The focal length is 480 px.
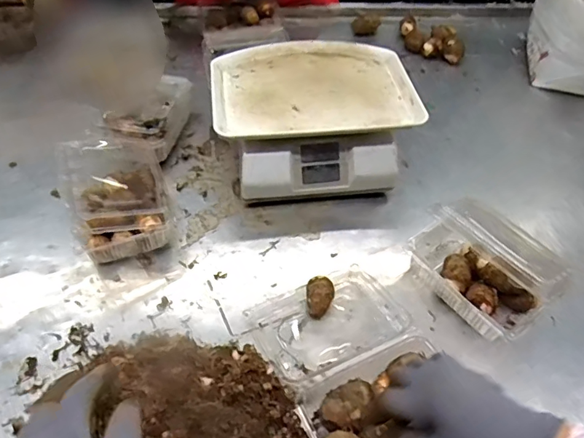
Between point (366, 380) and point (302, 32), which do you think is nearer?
point (366, 380)

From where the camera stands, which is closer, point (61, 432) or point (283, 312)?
point (61, 432)

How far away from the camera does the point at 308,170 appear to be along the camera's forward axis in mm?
693

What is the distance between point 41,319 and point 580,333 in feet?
2.184

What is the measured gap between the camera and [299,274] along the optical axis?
2.092 ft

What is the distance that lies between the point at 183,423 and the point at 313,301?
19.9 centimetres

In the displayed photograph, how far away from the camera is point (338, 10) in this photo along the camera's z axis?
3.640 feet

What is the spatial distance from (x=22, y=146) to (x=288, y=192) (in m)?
0.444

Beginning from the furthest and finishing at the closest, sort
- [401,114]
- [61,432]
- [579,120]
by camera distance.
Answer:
[579,120], [401,114], [61,432]

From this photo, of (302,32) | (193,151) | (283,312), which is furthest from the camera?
(302,32)

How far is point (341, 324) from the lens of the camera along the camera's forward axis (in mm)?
579

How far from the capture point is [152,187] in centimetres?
67.6

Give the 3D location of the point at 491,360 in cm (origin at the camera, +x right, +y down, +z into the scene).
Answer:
(24.1, 17.1, 57.5)

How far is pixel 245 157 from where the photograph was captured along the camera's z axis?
2.177 feet

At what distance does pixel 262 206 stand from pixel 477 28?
2.540ft

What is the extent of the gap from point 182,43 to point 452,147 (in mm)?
599

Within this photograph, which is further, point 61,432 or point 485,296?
point 485,296

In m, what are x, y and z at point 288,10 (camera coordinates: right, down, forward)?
(-0.009, -0.461, 1.054)

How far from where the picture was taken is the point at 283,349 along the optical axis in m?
0.567

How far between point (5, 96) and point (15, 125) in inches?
4.12

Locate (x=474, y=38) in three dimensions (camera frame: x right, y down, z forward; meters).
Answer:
(0.420, -0.415, 1.096)

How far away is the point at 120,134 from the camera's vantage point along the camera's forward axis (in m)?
0.719

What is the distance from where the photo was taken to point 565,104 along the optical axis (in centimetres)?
92.9
